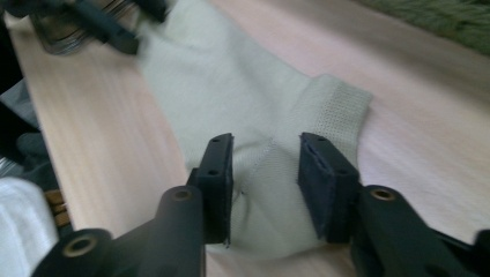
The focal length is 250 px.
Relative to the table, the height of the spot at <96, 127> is 0.0 centimeters.
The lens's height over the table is 11.1 centimeters.
